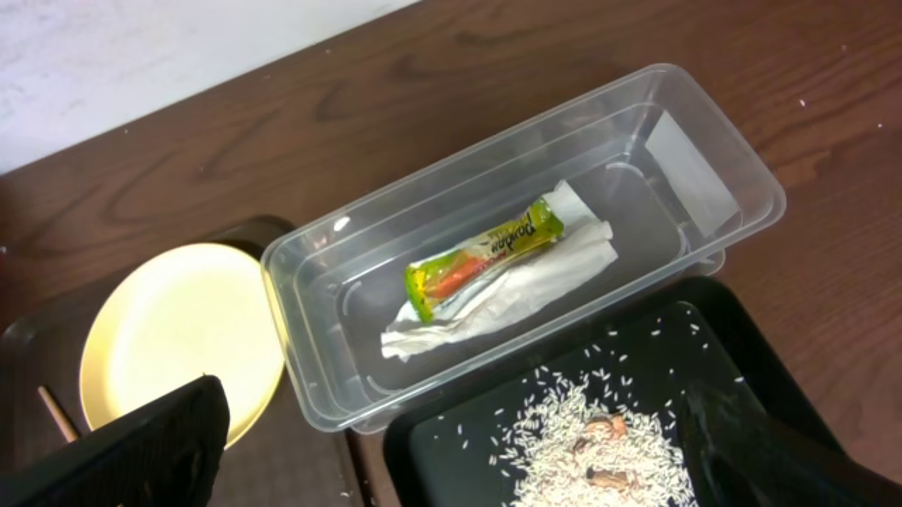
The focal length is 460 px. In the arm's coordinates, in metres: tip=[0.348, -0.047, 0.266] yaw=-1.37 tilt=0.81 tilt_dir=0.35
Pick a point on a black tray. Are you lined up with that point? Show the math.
Black tray: at (443, 473)
Where the gripper would land, going straight down: (501, 426)
Offset right in the image ≈ -0.044 m
Offset up in the image ≈ -0.033 m
Image right, in the arm's axes = (cos(yaw), sin(yaw)) = (cos(-1.37), sin(-1.37)) = (0.199, -0.980)
Image up, in the arm's axes = (-sin(yaw), cos(yaw)) = (0.980, 0.199)
Move = offset right · image right + offset up · image up = -0.044 · (0.199, -0.980) + (-0.033) · (0.980, 0.199) = (-0.041, 0.037) m
Target = tip + move = (0.348, -0.047) + (-0.041, 0.037) = (0.307, -0.010) m
Length of the move = √((-0.041)² + 0.037²) = 0.055 m
Lined up (within 0.02 m)? 0.055 ≥ 0.02, so no
